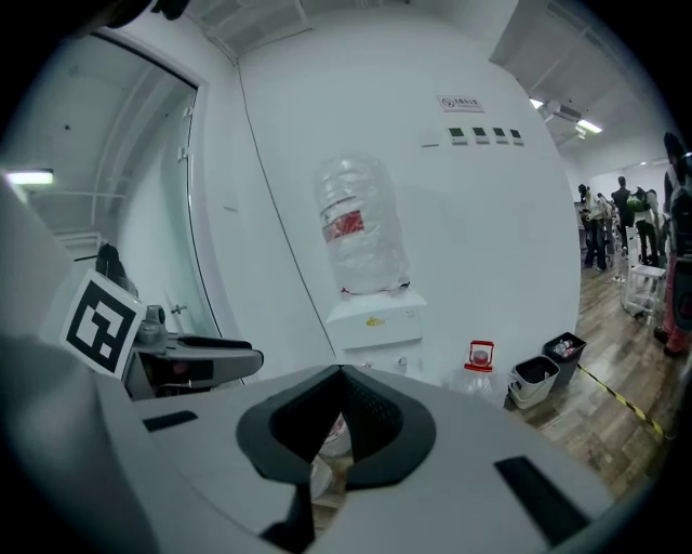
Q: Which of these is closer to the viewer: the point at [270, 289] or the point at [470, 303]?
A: The point at [470, 303]
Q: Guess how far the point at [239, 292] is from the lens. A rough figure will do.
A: 68 cm
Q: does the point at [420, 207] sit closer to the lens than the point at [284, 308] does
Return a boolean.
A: True
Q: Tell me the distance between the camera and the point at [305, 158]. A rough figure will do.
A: 64 cm
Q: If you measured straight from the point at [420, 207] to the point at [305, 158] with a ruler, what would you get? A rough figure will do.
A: 56 cm
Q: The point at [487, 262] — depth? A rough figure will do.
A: 60 cm
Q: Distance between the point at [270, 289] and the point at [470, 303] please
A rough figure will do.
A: 96 cm
